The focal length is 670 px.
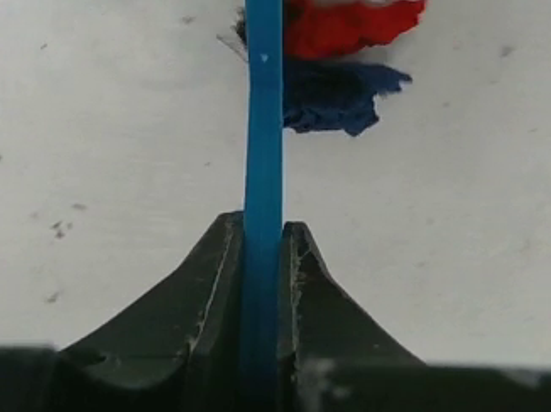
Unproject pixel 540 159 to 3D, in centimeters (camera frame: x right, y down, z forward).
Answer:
(11.6, -2.0, 28.8)

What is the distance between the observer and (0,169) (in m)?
0.269

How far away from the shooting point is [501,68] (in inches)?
10.17

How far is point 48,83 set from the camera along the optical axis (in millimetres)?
247

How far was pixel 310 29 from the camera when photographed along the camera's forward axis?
9.05 inches

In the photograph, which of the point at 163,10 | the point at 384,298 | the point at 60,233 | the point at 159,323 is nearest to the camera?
the point at 159,323

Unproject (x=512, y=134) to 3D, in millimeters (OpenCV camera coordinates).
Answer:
(101, -31, 279)

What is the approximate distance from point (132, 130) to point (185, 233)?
0.057 m

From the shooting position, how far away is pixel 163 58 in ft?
0.802

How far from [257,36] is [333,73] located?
11.2 cm

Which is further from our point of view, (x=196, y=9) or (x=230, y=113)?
(x=230, y=113)

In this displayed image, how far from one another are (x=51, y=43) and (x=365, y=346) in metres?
0.196

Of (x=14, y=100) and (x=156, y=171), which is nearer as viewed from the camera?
(x=14, y=100)

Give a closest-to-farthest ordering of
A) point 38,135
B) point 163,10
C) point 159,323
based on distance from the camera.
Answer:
point 159,323 → point 163,10 → point 38,135

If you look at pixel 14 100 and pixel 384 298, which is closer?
pixel 14 100

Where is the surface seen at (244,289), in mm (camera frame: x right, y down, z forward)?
(-5, 13, 103)

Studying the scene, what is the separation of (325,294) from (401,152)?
0.188m

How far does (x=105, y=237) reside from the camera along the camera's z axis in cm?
29.6

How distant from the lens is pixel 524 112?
0.893ft

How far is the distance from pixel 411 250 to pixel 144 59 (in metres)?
0.154

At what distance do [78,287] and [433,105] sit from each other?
0.593 feet

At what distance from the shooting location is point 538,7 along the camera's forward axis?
0.243 metres

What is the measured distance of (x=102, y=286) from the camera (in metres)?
0.315
